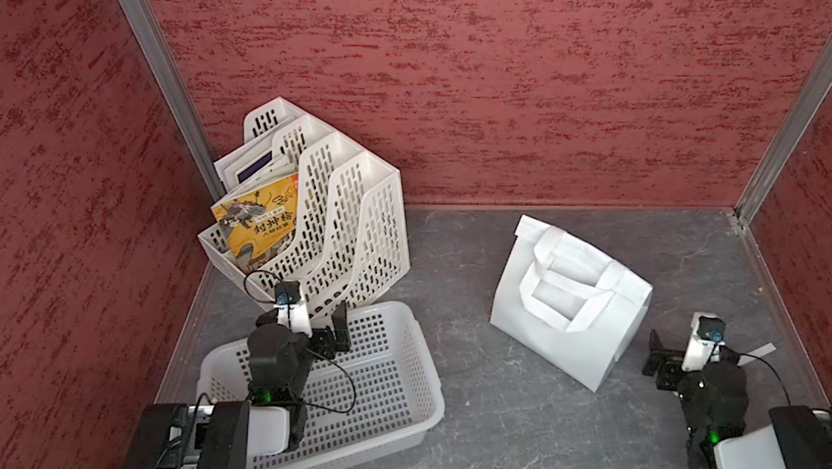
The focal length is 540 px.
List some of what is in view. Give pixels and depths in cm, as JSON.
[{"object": "white booklet with blue stripe", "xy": [246, 173], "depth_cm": 95.1}]
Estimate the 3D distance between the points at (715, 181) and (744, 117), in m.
0.17
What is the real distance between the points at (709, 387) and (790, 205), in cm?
60.4
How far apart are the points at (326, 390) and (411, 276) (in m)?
0.29
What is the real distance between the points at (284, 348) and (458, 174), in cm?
62.0
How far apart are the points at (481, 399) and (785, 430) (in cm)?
50.7
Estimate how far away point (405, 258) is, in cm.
107.8
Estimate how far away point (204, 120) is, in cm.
108.6
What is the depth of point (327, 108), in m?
1.06
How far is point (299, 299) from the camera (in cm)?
81.0
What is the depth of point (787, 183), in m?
1.13
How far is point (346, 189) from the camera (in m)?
0.95
